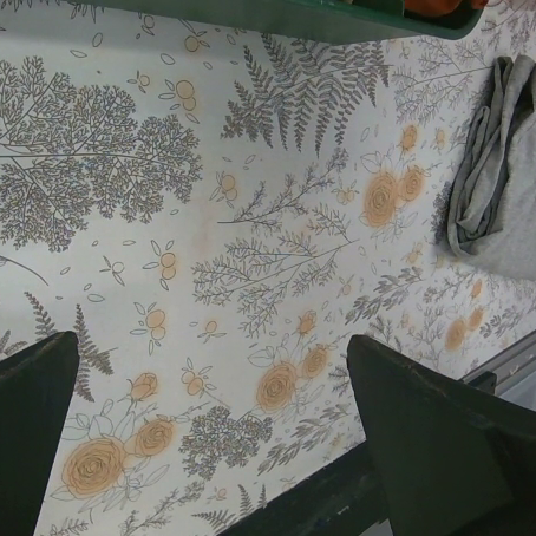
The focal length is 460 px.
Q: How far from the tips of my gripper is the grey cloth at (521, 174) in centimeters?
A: 41.8 centimetres.
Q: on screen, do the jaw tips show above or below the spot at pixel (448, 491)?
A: Above.
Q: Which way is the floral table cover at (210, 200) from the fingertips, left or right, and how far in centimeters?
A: Left 0.3 centimetres.
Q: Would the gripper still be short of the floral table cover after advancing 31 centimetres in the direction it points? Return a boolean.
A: False
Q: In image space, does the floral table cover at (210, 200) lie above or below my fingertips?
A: Above.
